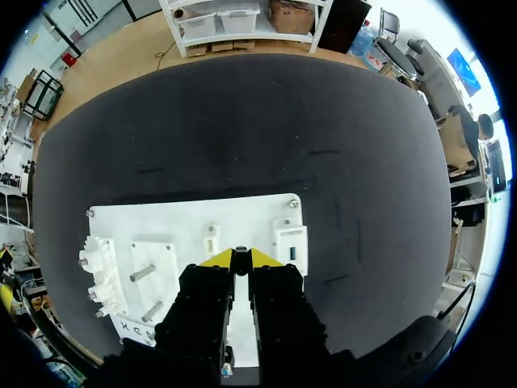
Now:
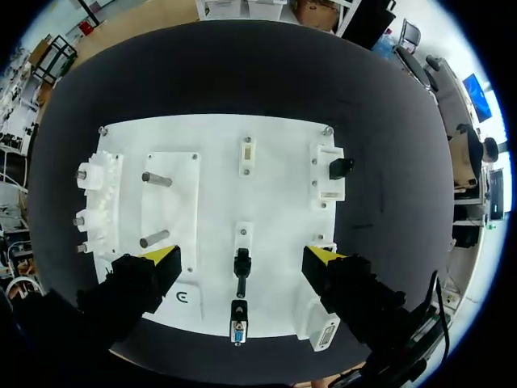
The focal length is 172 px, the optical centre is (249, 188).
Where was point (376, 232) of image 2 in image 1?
[353, 280]
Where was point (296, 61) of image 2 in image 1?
[259, 113]
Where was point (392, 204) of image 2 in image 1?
[371, 250]
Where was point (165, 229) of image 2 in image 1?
[159, 300]
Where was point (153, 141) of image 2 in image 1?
[133, 229]
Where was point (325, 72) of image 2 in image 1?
[293, 119]
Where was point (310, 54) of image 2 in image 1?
[275, 97]
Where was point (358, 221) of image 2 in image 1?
[331, 276]
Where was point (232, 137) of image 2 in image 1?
[198, 224]
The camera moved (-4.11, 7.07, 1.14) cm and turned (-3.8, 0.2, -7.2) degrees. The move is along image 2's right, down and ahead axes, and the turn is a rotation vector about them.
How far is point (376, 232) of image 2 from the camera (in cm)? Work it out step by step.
In image 1: (353, 280)
Lens distortion: too large to triangulate
Depth by eye: about 16.9 cm
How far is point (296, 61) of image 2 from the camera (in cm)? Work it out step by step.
In image 1: (259, 113)
Lens distortion: too large to triangulate
Depth by eye: about 18.0 cm
